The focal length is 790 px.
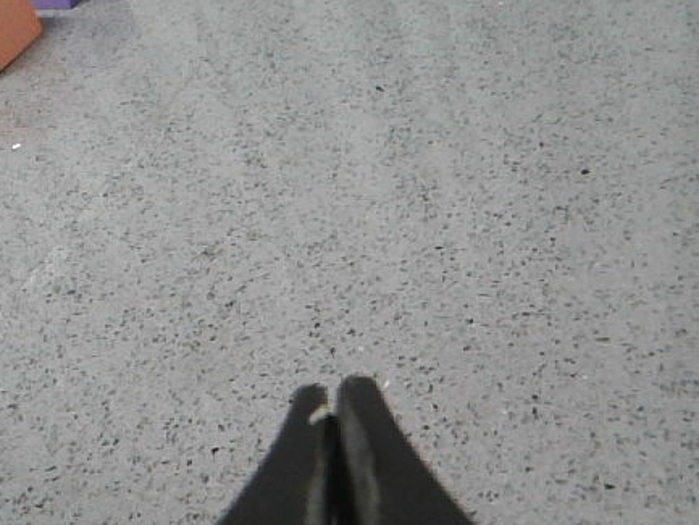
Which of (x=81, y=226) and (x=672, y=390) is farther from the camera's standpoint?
(x=81, y=226)

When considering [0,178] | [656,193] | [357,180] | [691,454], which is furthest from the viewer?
[0,178]

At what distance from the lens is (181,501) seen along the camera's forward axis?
0.898ft

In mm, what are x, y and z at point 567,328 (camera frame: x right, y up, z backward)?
(78, -24, -290)

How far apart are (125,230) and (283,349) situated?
12.0 centimetres

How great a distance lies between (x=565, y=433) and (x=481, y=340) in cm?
4.7

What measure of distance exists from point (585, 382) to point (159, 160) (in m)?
0.247

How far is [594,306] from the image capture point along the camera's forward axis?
294mm

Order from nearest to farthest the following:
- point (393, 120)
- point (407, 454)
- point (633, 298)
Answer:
point (407, 454), point (633, 298), point (393, 120)

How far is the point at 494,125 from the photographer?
379mm

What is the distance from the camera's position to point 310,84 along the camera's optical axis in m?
0.437

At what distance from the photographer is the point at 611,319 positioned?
28.9cm

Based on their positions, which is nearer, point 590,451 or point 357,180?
point 590,451

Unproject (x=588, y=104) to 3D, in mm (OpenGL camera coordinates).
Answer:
(112, 75, -375)

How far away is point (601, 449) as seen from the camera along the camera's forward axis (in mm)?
256

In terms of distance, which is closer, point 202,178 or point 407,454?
point 407,454

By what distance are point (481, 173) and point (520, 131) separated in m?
0.033

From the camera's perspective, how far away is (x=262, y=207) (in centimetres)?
37.1

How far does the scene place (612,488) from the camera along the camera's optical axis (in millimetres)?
247

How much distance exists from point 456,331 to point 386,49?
0.208 metres

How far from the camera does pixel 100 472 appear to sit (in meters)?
0.288

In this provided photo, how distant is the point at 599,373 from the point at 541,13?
0.240 meters

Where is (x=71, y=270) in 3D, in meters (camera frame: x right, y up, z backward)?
(-0.129, -0.004, -0.368)
